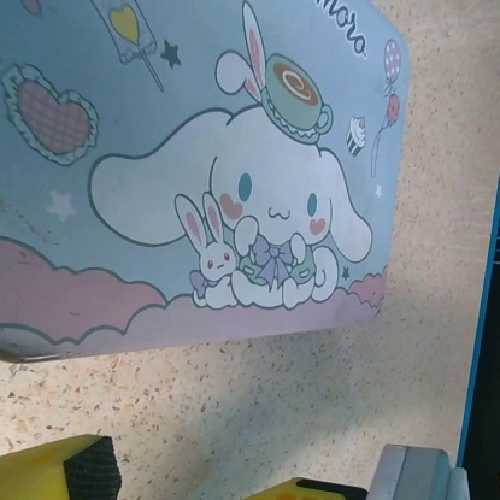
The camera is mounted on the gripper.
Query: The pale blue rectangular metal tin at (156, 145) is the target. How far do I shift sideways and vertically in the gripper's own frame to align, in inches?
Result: The sideways and vertical offset from the gripper's axis to the pale blue rectangular metal tin at (156, 145) is 1.5 inches left and 2.1 inches up.
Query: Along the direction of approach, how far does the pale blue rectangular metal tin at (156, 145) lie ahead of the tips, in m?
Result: I'd say 0.048 meters.
